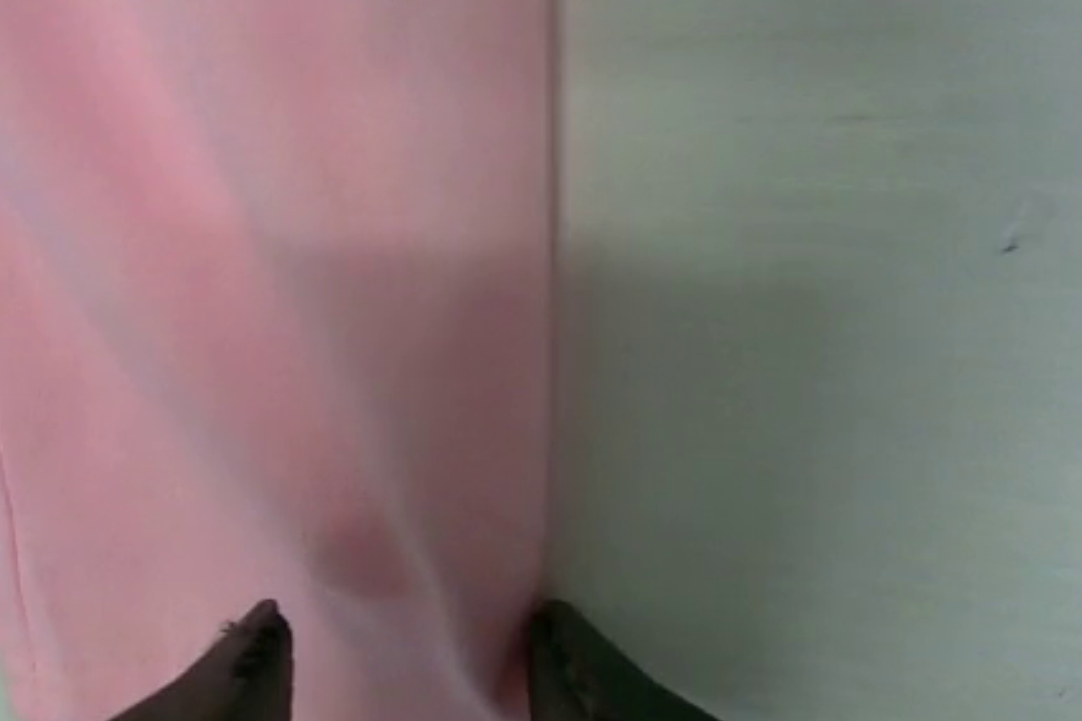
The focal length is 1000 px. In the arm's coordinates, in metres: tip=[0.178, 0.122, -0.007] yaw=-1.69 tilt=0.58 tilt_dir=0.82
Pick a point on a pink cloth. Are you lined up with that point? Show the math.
Pink cloth: pixel (72, 237)
Where the gripper would land: (413, 616)
Offset right in the image ≈ -0.056 m
Offset up in the image ≈ 0.051 m
Image right, in the arm's axes = (cos(yaw), sin(yaw)) = (cos(-1.69), sin(-1.69)) = (-0.119, -0.993)
Image up, in the arm's axes = (-sin(yaw), cos(yaw)) = (0.993, -0.119)
Move = offset right · image right + offset up · image up = -0.056 · (-0.119, -0.993) + 0.051 · (0.993, -0.119) = (0.057, 0.050) m
Target = tip + move = (0.178, 0.122) + (0.057, 0.050) = (0.235, 0.172) m
Distance to move = √(0.057² + 0.050²) = 0.076 m
Lined up (within 0.02 m)? 0.076 ≥ 0.02, so no
